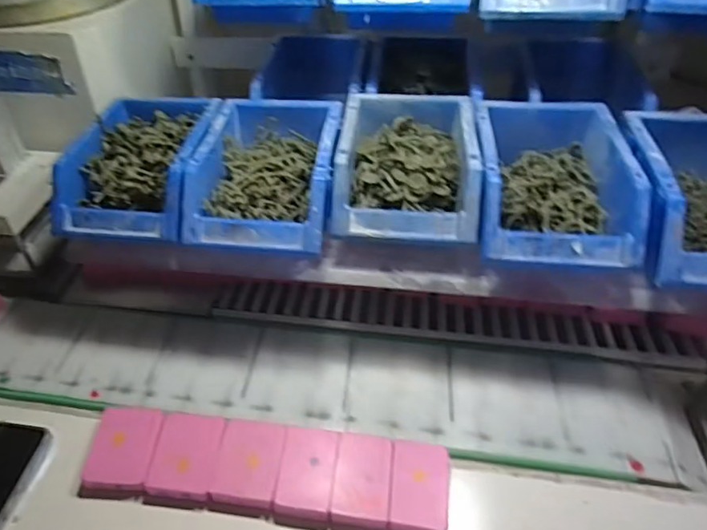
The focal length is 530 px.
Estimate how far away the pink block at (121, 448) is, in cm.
45.8
